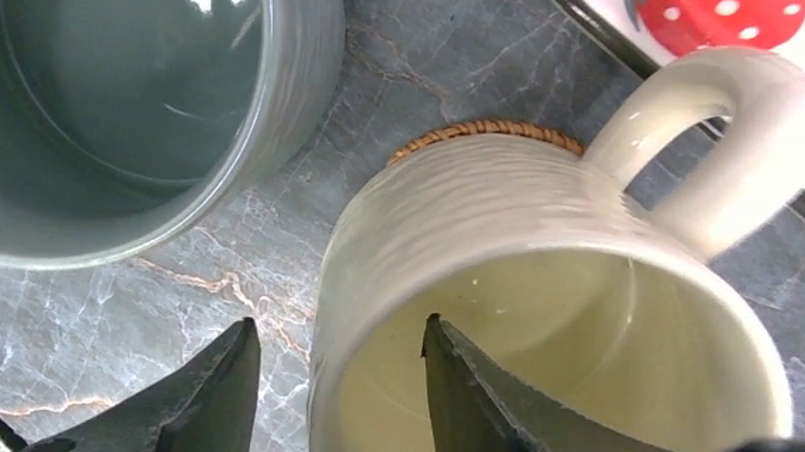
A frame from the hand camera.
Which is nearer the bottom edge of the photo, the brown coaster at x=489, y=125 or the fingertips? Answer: The fingertips.
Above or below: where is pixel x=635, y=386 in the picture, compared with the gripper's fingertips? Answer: Below.
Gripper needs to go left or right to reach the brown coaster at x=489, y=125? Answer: Right.
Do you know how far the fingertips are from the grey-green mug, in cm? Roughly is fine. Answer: About 12 cm.
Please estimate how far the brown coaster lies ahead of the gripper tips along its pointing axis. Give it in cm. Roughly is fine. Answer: About 7 cm.
